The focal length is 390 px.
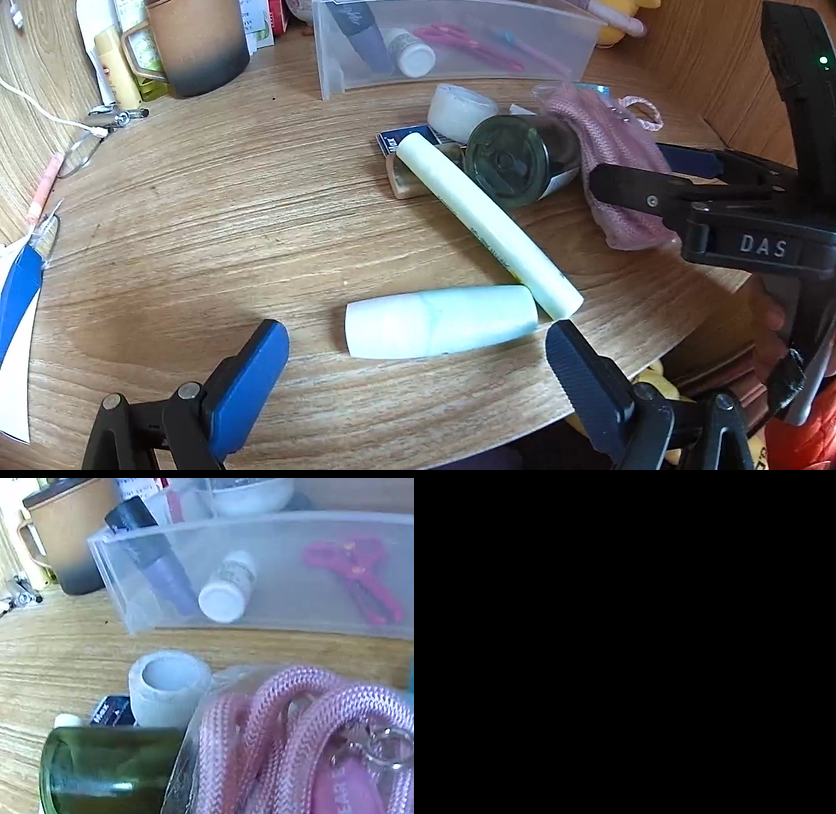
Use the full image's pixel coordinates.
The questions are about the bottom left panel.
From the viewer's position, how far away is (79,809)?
0.119 m

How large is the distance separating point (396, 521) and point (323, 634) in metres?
0.084

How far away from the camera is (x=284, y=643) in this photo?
0.224 metres

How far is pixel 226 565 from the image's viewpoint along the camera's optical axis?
21.6 centimetres

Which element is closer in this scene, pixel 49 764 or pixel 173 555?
pixel 49 764

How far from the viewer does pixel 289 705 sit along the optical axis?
12.5 cm

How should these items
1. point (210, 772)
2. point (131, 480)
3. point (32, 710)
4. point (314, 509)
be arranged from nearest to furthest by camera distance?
point (210, 772) → point (32, 710) → point (314, 509) → point (131, 480)

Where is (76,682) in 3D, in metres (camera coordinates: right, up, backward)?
(-0.089, -0.020, -0.257)

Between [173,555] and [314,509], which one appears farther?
[314,509]

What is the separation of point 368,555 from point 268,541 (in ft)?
0.164

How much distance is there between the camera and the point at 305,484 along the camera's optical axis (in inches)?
12.40

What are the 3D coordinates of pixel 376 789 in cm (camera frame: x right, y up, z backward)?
(4.9, -4.1, -10.1)

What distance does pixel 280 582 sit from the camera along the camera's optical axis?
0.210 metres

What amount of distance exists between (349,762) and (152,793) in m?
0.062

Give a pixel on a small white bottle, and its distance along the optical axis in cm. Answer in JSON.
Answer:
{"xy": [227, 589], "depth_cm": 22.9}

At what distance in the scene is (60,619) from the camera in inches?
13.89

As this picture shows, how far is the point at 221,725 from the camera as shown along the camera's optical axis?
0.388 ft

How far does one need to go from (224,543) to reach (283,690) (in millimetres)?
106
